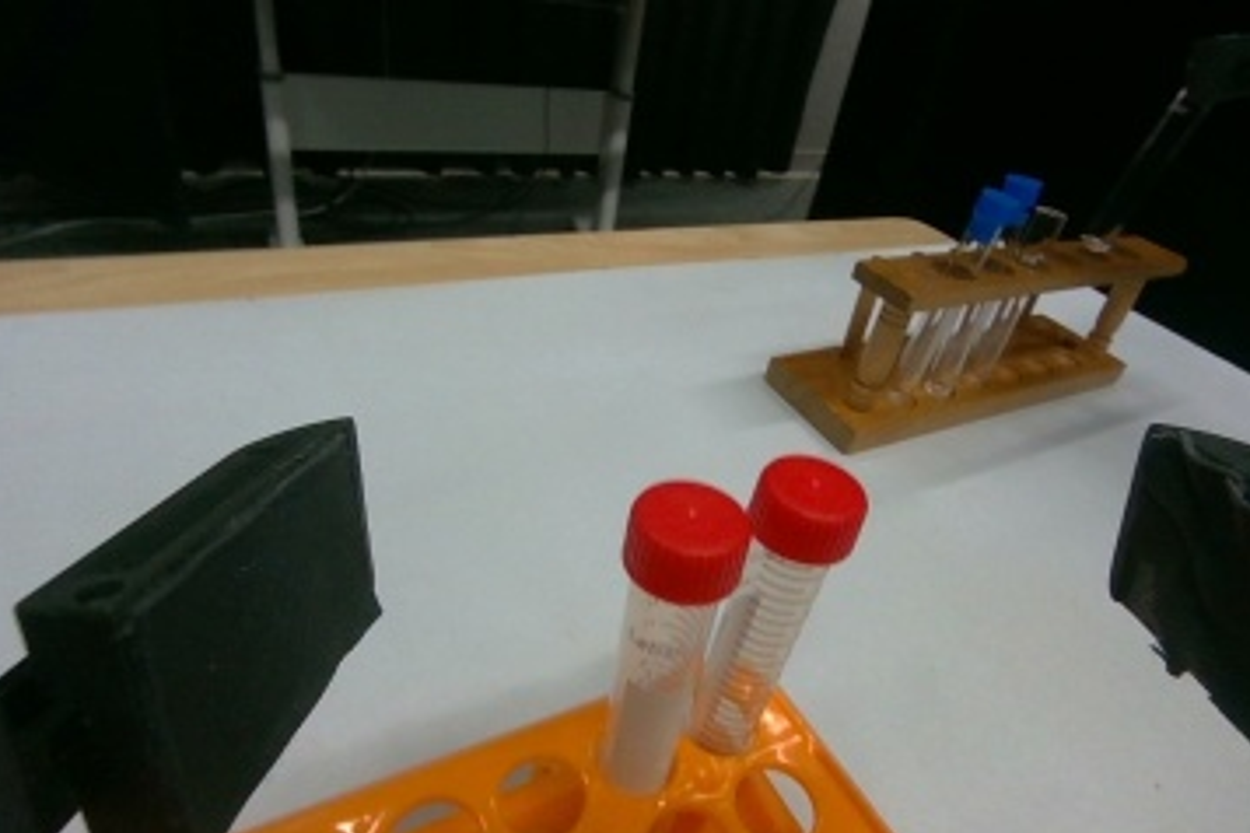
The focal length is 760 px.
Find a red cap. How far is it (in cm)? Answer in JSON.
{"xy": [688, 544], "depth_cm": 12.0}
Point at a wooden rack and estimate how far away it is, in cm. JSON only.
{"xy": [835, 383], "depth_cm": 38.4}
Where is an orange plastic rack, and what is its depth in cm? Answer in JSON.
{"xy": [516, 789], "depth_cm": 16.0}
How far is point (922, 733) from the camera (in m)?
0.243
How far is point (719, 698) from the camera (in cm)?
16.4
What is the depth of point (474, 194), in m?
2.131
